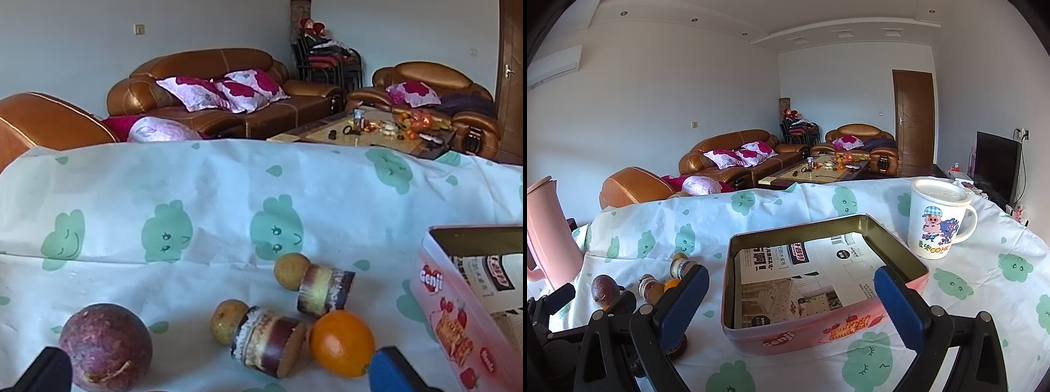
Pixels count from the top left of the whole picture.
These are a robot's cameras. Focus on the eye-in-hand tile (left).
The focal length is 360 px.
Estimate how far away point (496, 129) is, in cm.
238.3
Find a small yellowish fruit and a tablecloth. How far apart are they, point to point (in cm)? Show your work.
Small yellowish fruit: at (226, 320), depth ≈ 20.1 cm
Tablecloth: at (170, 199), depth ≈ 31.3 cm
Gap across the image ≈ 9.6 cm
Depth gap = 31.3 - 20.1 = 11.2 cm
Distance = √(gap across the image² + depth gap²) = √(9.6² + 11.2²) = 14.8 cm
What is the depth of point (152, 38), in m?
2.53
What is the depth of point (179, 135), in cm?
132.4
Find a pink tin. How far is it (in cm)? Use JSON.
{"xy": [517, 316], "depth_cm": 19.6}
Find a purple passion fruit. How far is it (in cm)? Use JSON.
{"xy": [105, 349], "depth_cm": 15.9}
